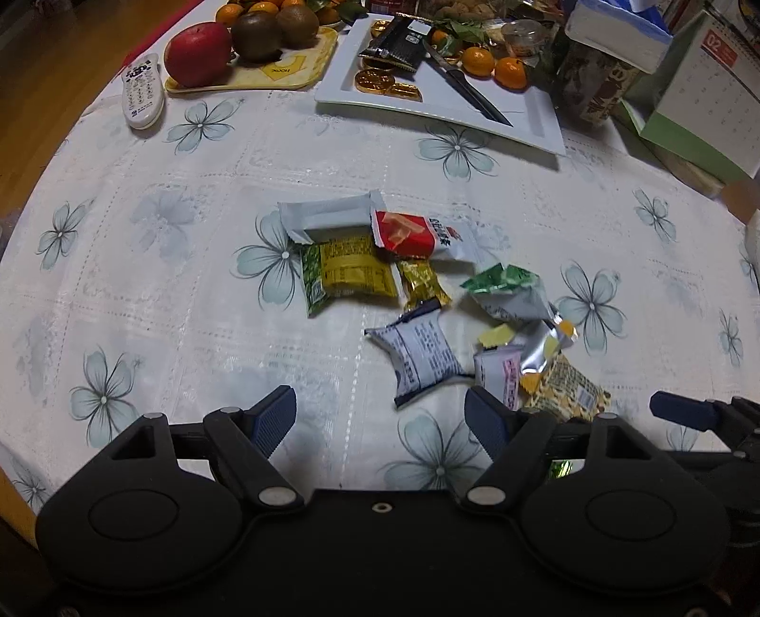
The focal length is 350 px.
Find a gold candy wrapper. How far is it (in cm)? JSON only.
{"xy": [418, 277], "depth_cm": 23.1}
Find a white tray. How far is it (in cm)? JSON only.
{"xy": [528, 110], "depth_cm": 32.2}
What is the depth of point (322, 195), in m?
0.26
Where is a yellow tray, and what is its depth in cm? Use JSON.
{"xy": [299, 67], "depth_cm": 31.6}
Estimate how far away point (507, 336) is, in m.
0.23
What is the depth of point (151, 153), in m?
0.27
